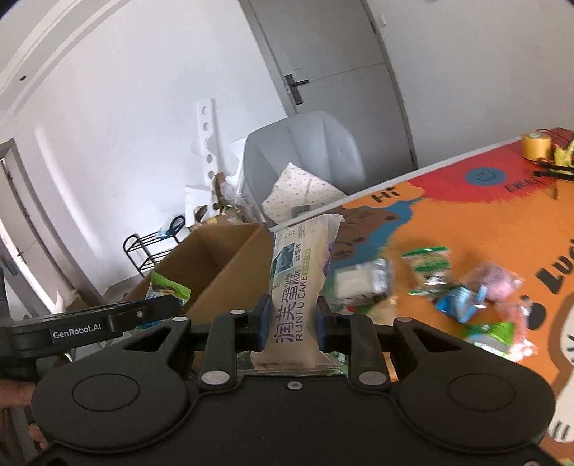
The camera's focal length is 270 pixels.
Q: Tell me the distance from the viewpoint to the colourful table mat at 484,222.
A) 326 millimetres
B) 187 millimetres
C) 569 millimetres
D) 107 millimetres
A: A
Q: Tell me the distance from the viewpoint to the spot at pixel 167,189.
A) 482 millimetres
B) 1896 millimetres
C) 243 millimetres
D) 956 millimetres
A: B
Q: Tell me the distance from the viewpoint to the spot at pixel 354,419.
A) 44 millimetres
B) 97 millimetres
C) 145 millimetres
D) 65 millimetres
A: A
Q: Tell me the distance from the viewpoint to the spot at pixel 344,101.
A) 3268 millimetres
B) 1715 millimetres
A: B
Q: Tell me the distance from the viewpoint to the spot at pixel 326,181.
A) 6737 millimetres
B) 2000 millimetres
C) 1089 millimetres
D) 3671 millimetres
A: C
